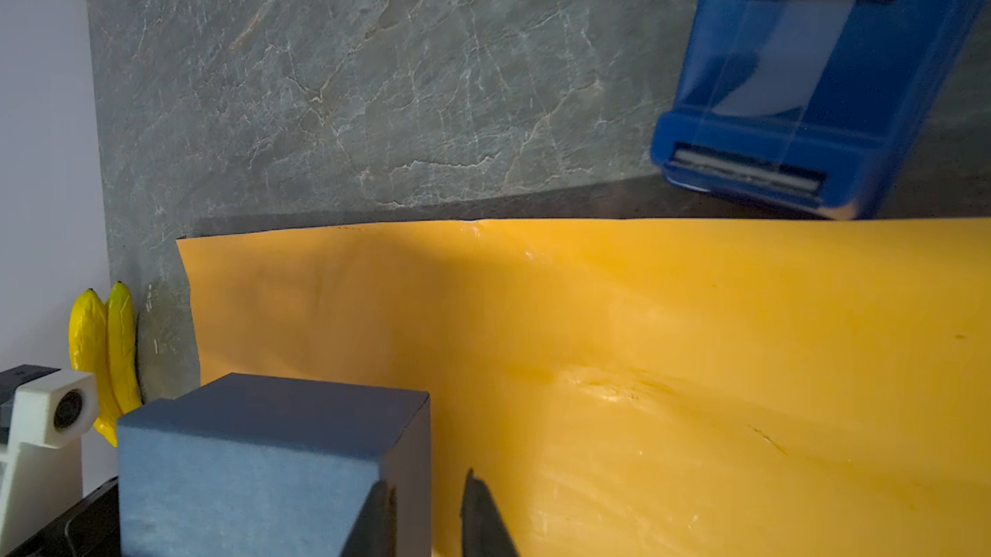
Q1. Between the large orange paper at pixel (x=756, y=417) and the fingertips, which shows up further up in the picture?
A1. The large orange paper at pixel (x=756, y=417).

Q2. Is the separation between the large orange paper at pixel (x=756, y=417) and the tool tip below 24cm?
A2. Yes.

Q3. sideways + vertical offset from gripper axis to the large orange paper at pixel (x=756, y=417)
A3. 12.2cm right, 4.1cm down.

